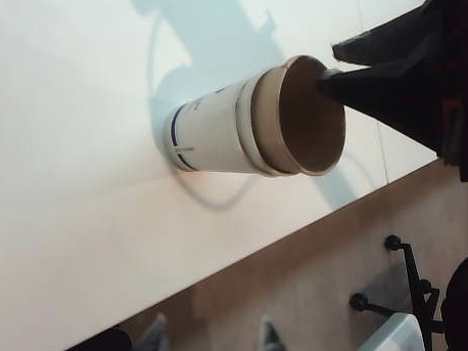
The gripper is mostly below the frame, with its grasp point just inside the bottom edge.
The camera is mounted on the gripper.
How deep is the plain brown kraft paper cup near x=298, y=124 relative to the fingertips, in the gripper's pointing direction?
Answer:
Approx. 23.1 centimetres.
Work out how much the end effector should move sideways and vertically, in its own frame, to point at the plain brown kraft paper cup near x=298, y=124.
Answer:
Right 3.5 centimetres, down 6.0 centimetres.
